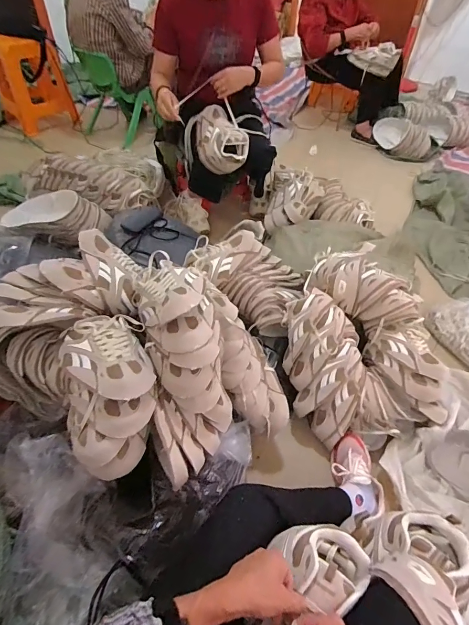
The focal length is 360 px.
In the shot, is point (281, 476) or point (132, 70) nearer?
point (281, 476)

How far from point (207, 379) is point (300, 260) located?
0.644m

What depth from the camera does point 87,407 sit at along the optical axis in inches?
25.65

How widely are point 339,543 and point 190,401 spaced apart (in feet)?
1.139

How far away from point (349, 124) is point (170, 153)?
4.408 feet

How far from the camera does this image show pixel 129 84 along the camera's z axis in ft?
6.859

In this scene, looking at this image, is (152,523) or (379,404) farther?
(379,404)

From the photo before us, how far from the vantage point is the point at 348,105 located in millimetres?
2352

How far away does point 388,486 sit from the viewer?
902 millimetres

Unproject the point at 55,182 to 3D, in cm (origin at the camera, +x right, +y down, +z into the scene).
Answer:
(-71.7, -52.1, 144.1)

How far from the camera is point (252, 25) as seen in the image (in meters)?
1.329

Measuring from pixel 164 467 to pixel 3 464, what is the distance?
32.1 cm

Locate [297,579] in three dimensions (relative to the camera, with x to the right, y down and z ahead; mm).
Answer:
(86, 364, 488)

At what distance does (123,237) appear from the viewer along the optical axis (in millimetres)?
1265

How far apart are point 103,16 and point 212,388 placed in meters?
2.124

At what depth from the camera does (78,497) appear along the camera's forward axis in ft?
2.321

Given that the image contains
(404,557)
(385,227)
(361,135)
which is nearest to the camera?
(404,557)

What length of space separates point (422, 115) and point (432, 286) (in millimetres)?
1613

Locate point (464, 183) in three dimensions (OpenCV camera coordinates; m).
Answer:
(1.140, -0.640, 1.782)

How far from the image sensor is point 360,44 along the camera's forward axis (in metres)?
2.115

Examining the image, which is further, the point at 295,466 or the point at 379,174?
the point at 379,174

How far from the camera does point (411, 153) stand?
7.054ft

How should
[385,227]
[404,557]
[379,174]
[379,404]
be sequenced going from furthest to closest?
[379,174], [385,227], [379,404], [404,557]
